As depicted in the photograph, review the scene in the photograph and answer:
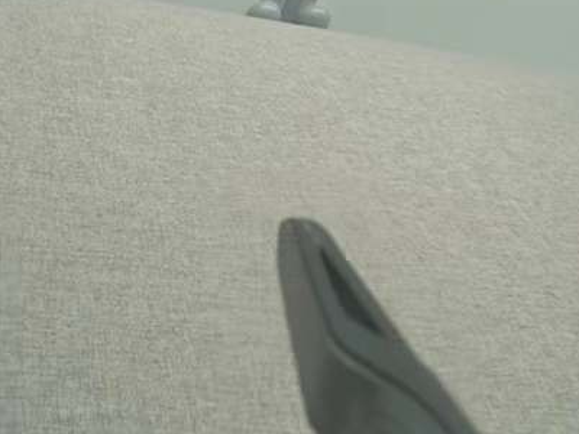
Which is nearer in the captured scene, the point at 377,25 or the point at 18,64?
the point at 18,64

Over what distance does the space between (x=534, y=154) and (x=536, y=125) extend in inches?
1.70

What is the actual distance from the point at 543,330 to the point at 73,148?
19.6 cm

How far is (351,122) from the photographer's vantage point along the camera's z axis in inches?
14.68

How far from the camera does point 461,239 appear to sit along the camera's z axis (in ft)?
1.06

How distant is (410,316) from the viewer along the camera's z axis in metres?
0.28

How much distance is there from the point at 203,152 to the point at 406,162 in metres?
0.10

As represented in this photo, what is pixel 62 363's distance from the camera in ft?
0.67

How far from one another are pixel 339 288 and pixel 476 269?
0.23 metres

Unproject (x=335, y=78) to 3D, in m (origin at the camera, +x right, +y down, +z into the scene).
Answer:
(0.024, -0.077, 0.410)

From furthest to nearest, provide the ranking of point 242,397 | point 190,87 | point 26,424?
point 190,87, point 242,397, point 26,424

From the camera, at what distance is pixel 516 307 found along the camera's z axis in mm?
305

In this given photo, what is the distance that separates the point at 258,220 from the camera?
286 millimetres

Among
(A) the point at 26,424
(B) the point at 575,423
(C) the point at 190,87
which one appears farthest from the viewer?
(C) the point at 190,87

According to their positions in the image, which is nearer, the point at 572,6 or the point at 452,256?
the point at 452,256

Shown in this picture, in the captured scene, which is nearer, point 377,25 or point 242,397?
point 242,397

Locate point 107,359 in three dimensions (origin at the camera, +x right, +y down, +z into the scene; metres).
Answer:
(-0.055, 0.044, 0.213)

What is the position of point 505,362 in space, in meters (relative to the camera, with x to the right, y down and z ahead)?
(0.075, 0.052, 0.279)

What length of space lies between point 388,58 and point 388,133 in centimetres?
11.4

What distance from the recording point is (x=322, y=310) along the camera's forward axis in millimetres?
90

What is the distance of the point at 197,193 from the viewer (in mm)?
285

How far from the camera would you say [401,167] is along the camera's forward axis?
35.4cm
